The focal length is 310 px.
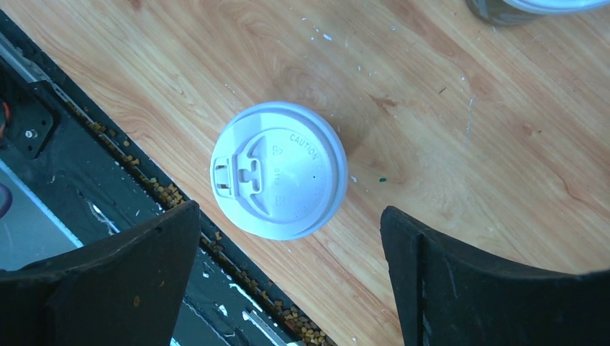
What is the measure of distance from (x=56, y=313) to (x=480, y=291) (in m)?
0.09

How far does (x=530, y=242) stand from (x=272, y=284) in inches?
9.71

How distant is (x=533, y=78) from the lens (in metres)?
0.23

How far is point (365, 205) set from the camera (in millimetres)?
283

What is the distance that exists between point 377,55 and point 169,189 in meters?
0.26

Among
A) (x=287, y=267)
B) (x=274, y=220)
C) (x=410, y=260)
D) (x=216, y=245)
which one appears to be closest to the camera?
(x=410, y=260)

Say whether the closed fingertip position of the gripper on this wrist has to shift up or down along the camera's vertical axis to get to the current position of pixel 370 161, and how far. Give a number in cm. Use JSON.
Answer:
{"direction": "up", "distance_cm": 2.6}

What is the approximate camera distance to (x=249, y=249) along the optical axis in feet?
1.05

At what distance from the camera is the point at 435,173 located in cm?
26.3

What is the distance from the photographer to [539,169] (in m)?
0.24

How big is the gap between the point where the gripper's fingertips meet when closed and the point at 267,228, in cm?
5.1

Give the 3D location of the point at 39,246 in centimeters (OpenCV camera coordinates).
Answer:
(-34.1, 9.7, 39.6)

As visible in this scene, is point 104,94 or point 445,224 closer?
point 445,224

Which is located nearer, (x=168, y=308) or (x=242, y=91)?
(x=168, y=308)

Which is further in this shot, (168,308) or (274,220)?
(274,220)

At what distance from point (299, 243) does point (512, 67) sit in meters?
0.23

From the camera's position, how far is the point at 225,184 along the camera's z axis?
19.7cm

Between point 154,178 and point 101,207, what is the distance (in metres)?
0.07

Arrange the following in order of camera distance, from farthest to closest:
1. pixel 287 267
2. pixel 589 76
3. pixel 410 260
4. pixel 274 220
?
1. pixel 287 267
2. pixel 589 76
3. pixel 274 220
4. pixel 410 260

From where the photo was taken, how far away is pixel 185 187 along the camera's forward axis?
327 mm

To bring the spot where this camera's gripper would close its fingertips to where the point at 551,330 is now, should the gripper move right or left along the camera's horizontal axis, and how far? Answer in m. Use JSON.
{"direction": "right", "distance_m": 0.047}

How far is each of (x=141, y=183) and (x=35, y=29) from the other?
8.08 inches

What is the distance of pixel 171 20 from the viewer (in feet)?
0.98

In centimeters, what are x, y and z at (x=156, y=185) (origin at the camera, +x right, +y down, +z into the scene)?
(-16.9, 1.7, 35.8)

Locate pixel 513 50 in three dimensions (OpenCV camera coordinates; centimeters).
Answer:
(16.1, -9.2, 23.3)

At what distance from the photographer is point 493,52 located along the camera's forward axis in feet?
0.78

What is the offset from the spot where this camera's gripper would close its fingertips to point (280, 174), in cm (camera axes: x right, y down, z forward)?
(-0.7, -1.6, 3.7)
